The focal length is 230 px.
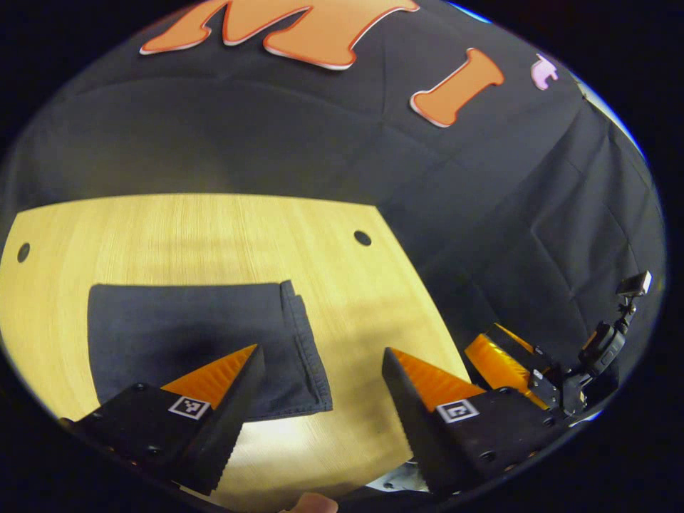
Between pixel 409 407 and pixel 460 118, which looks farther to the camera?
pixel 460 118

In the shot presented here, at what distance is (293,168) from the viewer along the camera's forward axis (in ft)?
1.52

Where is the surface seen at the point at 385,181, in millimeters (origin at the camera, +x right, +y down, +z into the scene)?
(125, -238, 600)

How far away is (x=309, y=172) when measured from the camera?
49.3 centimetres

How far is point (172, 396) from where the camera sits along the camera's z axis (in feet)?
0.20

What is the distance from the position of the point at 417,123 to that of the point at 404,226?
0.46 metres

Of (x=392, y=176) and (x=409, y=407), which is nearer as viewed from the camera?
(x=409, y=407)

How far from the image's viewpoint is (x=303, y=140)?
40.3 cm

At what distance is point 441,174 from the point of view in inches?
24.86

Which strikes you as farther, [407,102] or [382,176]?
[382,176]

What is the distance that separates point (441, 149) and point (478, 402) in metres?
0.67

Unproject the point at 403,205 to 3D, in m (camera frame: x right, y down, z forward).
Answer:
(0.205, -0.191, 0.719)

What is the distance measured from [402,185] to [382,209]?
0.12m

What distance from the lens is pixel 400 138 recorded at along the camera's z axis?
0.47 m

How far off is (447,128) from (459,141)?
3.38 inches

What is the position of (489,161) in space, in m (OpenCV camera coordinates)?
(0.524, -0.379, 0.612)

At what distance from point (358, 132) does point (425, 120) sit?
0.18 m

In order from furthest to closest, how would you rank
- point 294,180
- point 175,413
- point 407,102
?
point 294,180 > point 407,102 > point 175,413

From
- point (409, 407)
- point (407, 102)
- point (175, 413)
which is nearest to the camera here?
point (175, 413)

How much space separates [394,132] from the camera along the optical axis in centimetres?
44.9

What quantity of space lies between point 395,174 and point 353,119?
24.0 cm

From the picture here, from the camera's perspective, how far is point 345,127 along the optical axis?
40.6cm

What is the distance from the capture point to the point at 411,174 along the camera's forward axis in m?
0.60
